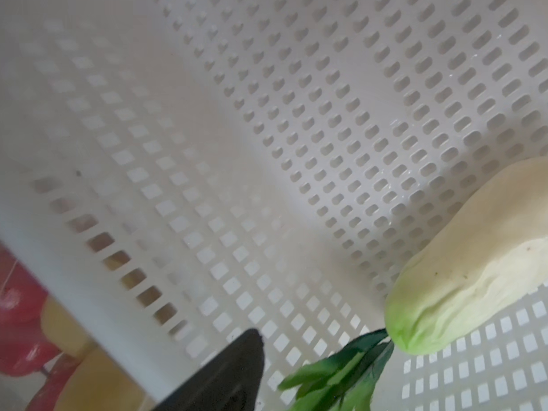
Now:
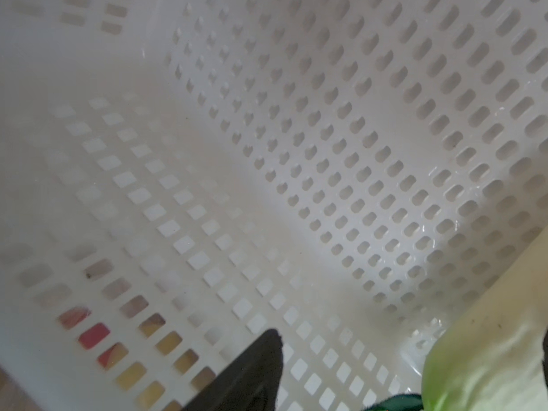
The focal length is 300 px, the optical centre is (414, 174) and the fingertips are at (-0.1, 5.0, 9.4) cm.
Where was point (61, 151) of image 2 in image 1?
[52, 62]
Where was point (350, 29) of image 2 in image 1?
out of view
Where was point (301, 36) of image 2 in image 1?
out of view
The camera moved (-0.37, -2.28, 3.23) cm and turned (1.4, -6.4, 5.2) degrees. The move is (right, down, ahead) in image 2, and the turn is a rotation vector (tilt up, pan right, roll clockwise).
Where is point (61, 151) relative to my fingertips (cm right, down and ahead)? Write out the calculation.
In image 1: (52, 62)
Lens distortion: small
Without the rotation = (52, 62) rotated by (-1.4, 6.4, -5.2) degrees = (120, 110)
Disparity in x = 120 - 61 = 59 px
Pixels from centre = 120 - 414 = -294 px
Depth = (focal length * move right - pixels from centre * move ahead) / disparity = (300 * (-0.37) - (-294) * 3.23) / 59 = (-111 - (-949.62)) / 59 = 838.62 / 59 = 14.2 cm
Right of the camera = (x - centre x) * depth / focal length = (61 - 414) * 14.2 / 300 = -16.7 cm
Down from the camera = (y - centre y) * depth / focal length = (151 - 174) * 14.2 / 300 = -1.1 cm
Offset = (right, down, depth) - fingertips = (-16.7, -1.1, 14.2) - (-0.1, 5.0, 9.4) = (-16.6, -6.1, 4.8) cm
If I closed now, would that point be between the fingertips? no
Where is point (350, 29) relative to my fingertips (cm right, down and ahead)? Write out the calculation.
In image 1: out of view, so can't triangulate
Estimated depth ~ 14.0 cm
Right of the camera ~ -3.0 cm
Down from the camera ~ -6.4 cm
Offset = (right, down, depth) - fingertips = (-3.0, -6.4, 14.0) - (-0.1, 5.0, 9.4) = (-2.9, -11.4, 4.6) cm
If I closed now, would that point be between the fingertips? no
